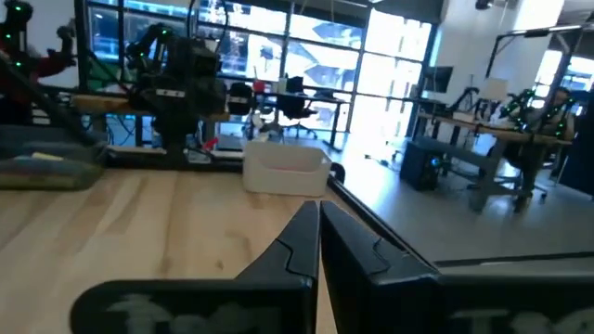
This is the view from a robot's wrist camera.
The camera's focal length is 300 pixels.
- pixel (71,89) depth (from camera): 1.549 m.
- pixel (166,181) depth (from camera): 0.646 m.
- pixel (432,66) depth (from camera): 4.161 m.
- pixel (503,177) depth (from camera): 3.285 m.
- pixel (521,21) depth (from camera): 3.596 m.
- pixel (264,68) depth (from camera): 4.519 m.
